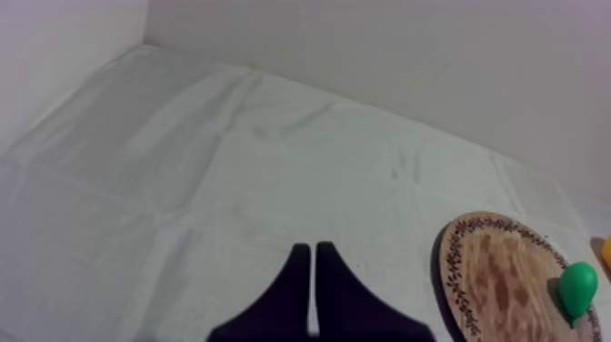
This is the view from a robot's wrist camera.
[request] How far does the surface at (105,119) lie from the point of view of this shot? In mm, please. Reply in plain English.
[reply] The depth is 437 millimetres.
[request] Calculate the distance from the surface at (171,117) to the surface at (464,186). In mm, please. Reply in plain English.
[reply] ~464 millimetres
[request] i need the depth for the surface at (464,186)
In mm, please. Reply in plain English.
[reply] Maybe 530 millimetres.
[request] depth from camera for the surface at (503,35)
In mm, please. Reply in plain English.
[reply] That's 550 millimetres.
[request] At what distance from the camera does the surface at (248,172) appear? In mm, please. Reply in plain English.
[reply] That's 431 millimetres.
